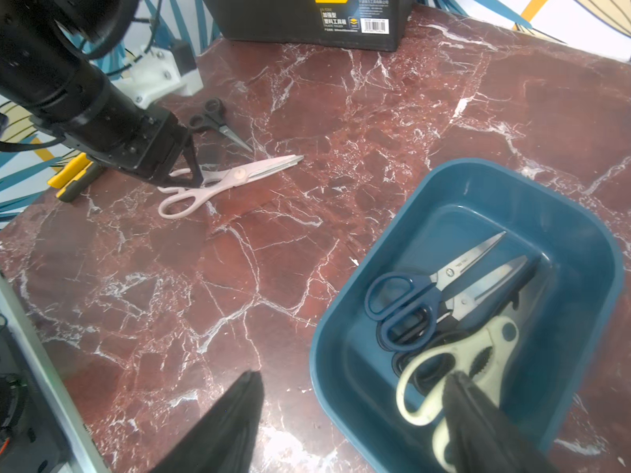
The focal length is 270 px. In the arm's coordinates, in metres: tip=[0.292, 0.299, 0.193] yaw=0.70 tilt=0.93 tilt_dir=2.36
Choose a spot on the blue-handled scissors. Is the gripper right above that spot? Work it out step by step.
Blue-handled scissors: at (421, 298)
Where the gripper would land: (373, 378)
Offset right in the image ≈ 0.047 m
Offset up in the image ≈ 0.064 m
Image right, in the arm's axes = (cos(yaw), sin(yaw)) = (cos(0.70), sin(0.70)) = (0.765, 0.644)
Image up, in the arm's axes = (-sin(yaw), cos(yaw)) = (-0.644, 0.765)
Move = offset right * image right + offset up * image up = 0.047 * (0.765, 0.644) + 0.064 * (-0.644, 0.765) = (-0.005, 0.079) m
Goal = tip + move = (0.292, 0.299) + (-0.005, 0.079) = (0.287, 0.378) m
Length of the move = sqrt((-0.005)^2 + 0.079^2) = 0.079 m
Lined up (within 0.02 m)? 0.079 >= 0.02, so no
